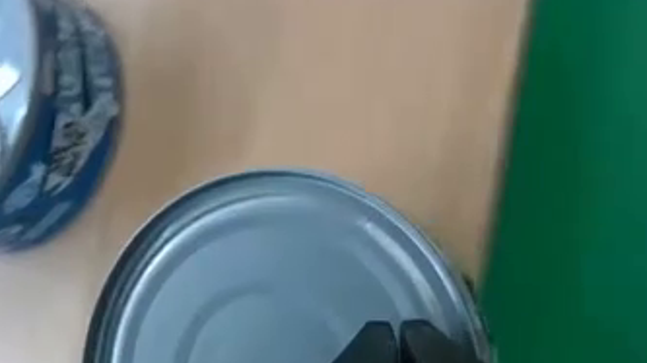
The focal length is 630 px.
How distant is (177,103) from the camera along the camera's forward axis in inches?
7.07

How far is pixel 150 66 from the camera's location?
0.186 m

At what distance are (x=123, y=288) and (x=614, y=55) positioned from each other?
8.62 inches

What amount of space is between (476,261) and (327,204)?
1.71 inches

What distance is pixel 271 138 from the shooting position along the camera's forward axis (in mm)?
166

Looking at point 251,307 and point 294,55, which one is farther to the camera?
point 294,55

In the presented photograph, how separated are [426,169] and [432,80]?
21 millimetres

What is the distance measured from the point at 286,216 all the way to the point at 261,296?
16mm

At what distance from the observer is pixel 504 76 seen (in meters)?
0.144

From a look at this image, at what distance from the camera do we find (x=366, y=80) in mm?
158

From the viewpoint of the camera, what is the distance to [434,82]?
151 millimetres

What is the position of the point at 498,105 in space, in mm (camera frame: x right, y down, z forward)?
(40, -17, 143)

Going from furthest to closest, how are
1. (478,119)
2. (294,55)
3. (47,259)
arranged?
(47,259) → (294,55) → (478,119)

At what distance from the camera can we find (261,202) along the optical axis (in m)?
0.120

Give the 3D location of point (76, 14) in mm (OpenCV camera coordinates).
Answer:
(-68, -46, 180)

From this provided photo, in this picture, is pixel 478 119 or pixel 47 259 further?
pixel 47 259

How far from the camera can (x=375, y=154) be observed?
15.3 centimetres
